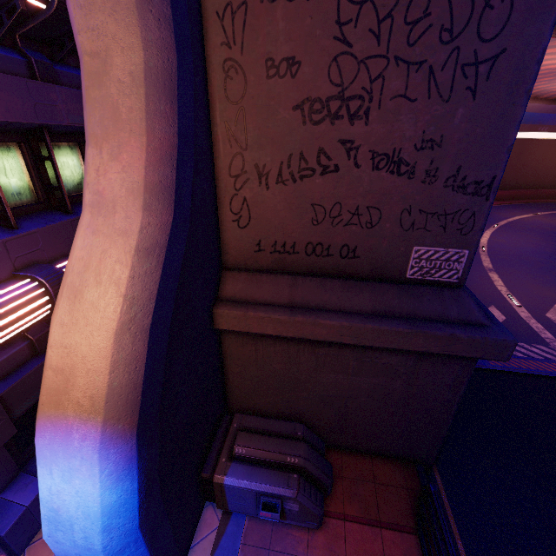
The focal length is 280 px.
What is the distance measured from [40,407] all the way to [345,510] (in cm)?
595

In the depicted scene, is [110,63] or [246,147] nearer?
[110,63]

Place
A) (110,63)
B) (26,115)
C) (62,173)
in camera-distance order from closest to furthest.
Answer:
(110,63)
(26,115)
(62,173)

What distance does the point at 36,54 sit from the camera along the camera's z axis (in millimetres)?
5023

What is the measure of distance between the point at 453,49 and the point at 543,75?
29816mm

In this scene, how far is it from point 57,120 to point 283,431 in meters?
7.57

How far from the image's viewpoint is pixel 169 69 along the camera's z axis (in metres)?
2.97

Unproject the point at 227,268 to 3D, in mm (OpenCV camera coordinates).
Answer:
(-1040, -205, 5691)

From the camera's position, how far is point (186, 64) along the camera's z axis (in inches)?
125

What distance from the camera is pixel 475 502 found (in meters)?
6.07

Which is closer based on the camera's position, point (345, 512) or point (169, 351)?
point (169, 351)

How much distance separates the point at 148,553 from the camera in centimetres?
325

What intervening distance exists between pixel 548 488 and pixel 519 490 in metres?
0.69

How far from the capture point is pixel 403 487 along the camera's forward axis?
6137 mm

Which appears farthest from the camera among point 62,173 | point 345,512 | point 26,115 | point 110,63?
point 62,173

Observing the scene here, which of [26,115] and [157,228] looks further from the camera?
[26,115]

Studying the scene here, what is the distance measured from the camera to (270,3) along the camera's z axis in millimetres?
3777

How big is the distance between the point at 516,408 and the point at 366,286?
7.21m

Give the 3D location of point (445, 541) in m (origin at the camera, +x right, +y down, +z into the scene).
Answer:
(2.63, 4.15, 4.38)

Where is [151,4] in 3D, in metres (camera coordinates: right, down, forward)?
(-1.23, -2.67, 2.71)

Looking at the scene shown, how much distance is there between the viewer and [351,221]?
4859 mm

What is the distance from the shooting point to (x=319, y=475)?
17.6 feet

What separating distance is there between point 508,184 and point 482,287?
33470 mm
